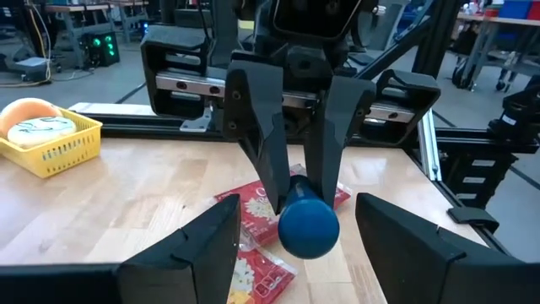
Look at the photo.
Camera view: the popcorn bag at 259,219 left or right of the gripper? Left
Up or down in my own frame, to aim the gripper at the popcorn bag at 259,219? Down
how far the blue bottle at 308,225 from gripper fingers Around 0.024 m
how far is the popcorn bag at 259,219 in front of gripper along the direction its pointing Around 0.186 m
